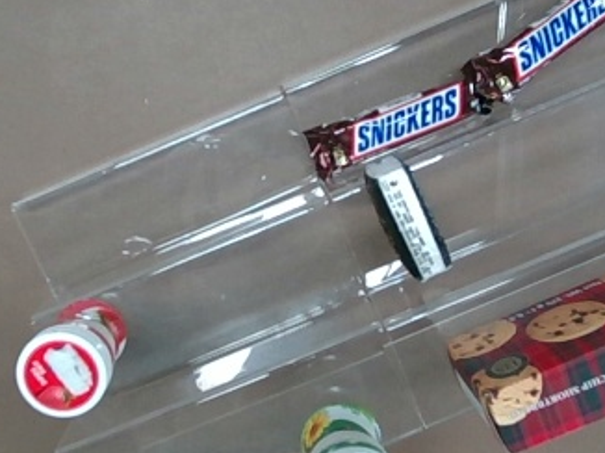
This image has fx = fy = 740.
> Has pixel (364, 335) got more than 0.3m of space between it and the camera?
A. Yes
B. No
A
> I need to know: is pixel (394, 203) nearer the camera than pixel (531, 346) is?
A. Yes
B. No
B
> i need the depth for pixel (386, 329)
A. 1.99m
B. 4.15m
C. 0.45m
D. 0.95m
C
